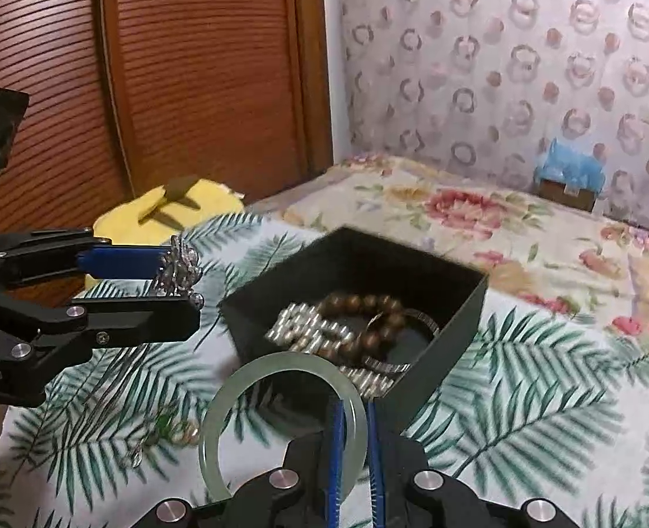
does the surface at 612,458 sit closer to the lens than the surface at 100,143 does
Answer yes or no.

Yes

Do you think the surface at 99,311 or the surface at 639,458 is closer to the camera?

surface at 99,311

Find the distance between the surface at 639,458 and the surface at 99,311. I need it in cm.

29.7

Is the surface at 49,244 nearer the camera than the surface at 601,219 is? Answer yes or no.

Yes

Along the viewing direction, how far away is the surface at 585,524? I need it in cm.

11.6

